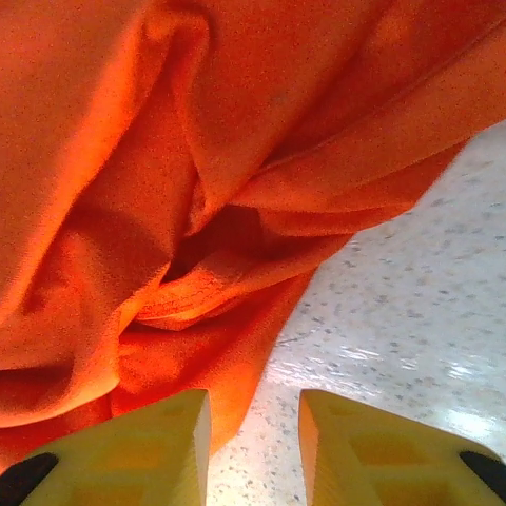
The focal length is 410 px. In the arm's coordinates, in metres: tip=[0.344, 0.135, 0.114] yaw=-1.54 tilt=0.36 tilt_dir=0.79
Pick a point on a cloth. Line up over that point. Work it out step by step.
Cloth: at (139, 173)
Where the gripper would land: (303, 300)
Offset right in the picture ≈ -0.063 m
Offset up in the picture ≈ 0.053 m
Picture right, in the arm's axes = (cos(yaw), sin(yaw)) = (cos(-1.54), sin(-1.54)) = (0.031, -1.000)
Picture up, in the arm's axes = (-sin(yaw), cos(yaw)) = (1.000, 0.031)
Move = offset right × picture right + offset up × picture up = -0.063 × (0.031, -1.000) + 0.053 × (1.000, 0.031) = (0.051, 0.065) m
New position = tip + move = (0.344, 0.135) + (0.051, 0.065) = (0.395, 0.200) m
Distance to move = √(0.051² + 0.065²) = 0.083 m
Lined up to begin with (within 0.02 m)? 0.083 ≥ 0.02, so no
